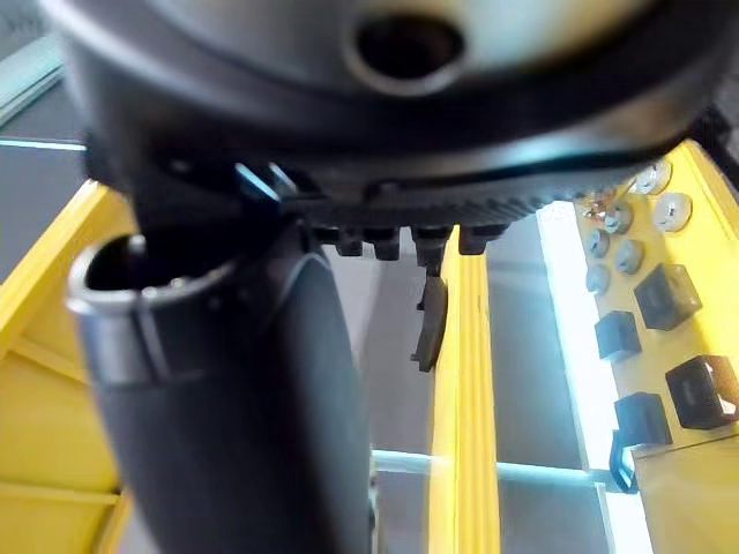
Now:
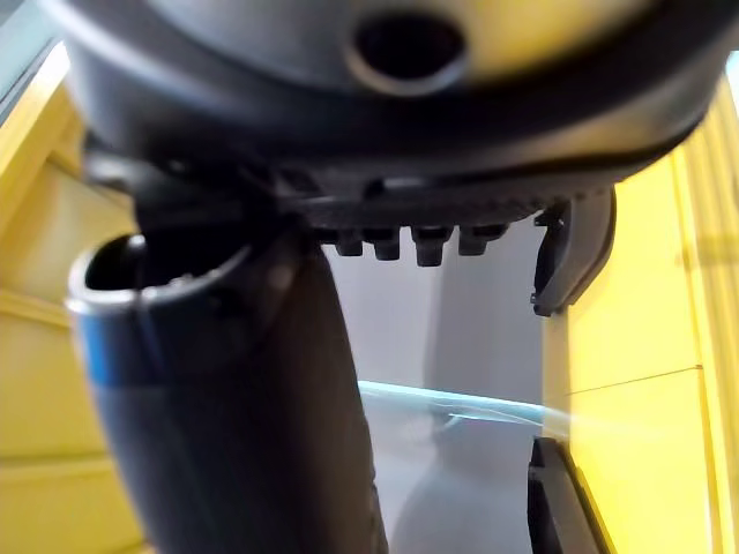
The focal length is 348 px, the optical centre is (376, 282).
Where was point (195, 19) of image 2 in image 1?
on the gripper
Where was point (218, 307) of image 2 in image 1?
on the gripper
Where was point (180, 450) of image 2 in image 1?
on the gripper
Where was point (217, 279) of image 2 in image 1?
on the gripper
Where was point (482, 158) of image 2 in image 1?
on the gripper
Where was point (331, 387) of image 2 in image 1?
on the gripper
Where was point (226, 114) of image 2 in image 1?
on the gripper
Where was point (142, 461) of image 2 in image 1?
on the gripper
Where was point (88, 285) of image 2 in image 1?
on the gripper
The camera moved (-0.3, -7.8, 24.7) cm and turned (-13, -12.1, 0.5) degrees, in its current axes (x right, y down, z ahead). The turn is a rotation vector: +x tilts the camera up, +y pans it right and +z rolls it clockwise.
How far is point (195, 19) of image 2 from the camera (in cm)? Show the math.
Match in image 1: it moves with the camera, so can't triangulate
Estimated depth ≈ 4.2 cm
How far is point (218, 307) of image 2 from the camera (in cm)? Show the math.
Match in image 1: it moves with the camera, so can't triangulate
Estimated depth ≈ 4.8 cm
